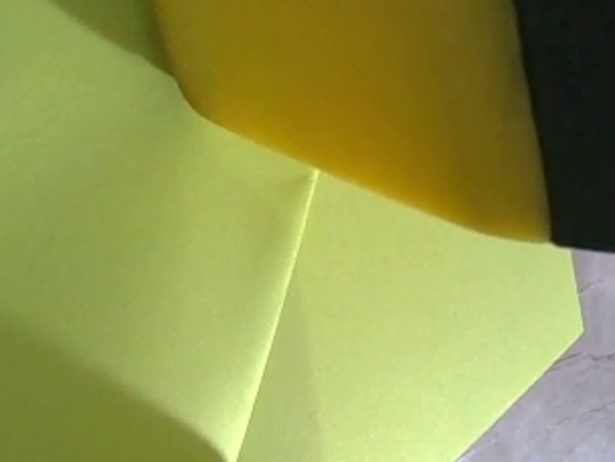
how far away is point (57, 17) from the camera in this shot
0.071 m.

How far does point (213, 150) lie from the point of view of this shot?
0.083 m.

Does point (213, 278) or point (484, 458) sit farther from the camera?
Point (484, 458).

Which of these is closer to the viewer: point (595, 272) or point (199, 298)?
Point (199, 298).

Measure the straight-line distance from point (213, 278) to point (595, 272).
0.078 m.

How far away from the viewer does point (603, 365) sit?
0.141 m.

